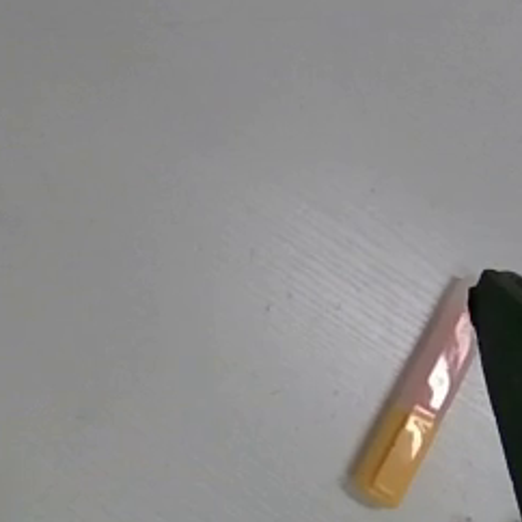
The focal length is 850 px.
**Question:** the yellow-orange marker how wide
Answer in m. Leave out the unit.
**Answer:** 0.026

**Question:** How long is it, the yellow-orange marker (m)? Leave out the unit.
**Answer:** 0.103

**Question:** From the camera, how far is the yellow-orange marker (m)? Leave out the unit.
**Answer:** 0.386

